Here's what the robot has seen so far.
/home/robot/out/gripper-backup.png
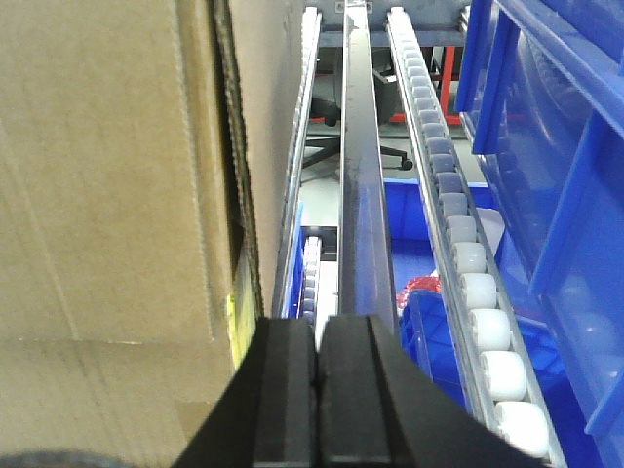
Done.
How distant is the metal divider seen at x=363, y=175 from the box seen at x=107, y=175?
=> 26.7cm
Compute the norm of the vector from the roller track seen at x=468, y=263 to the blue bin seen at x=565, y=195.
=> 13.8cm
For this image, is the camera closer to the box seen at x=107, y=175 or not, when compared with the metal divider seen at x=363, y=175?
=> yes
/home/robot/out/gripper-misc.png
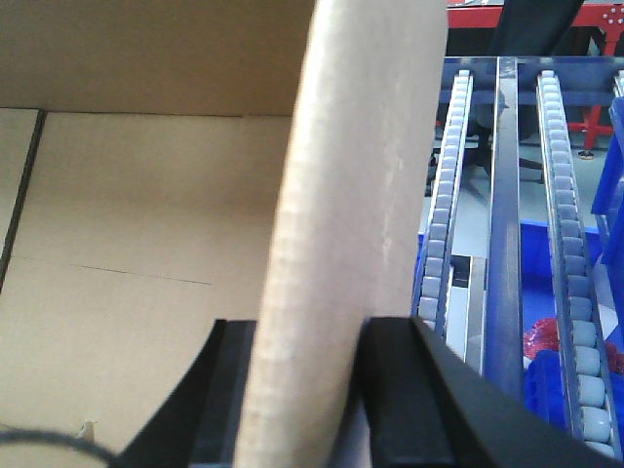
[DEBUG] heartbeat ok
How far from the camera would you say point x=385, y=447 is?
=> 7.2cm
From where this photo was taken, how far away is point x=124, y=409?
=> 33.3cm
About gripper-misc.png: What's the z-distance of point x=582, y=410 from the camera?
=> 48.4cm
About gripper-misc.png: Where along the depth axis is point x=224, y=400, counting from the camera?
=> 8.2cm
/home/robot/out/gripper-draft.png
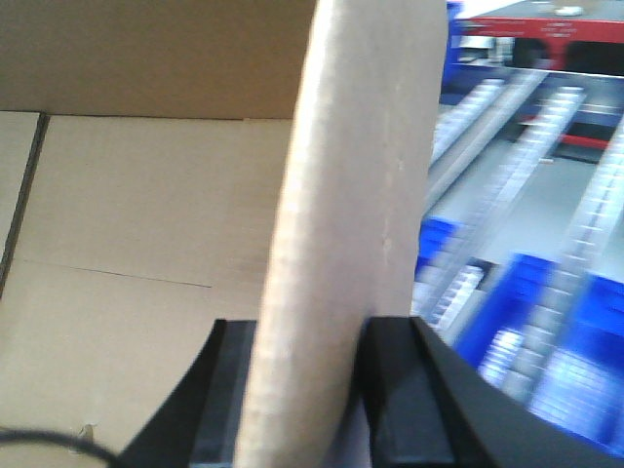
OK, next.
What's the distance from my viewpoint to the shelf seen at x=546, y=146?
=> 90.3cm
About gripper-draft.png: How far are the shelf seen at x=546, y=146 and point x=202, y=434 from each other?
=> 95.5cm
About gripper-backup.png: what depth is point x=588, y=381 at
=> 27.1cm
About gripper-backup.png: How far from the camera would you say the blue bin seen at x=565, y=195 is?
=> 27.7cm
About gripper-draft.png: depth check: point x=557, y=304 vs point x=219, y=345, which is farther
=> point x=557, y=304
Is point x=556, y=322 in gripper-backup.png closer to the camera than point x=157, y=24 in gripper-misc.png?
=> no
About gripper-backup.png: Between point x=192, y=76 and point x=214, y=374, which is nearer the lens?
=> point x=192, y=76
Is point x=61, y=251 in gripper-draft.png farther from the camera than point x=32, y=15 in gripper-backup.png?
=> yes
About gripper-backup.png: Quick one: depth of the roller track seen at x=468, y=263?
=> 40.4cm
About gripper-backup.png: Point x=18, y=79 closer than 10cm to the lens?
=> no
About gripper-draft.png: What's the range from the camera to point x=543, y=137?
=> 92.2cm
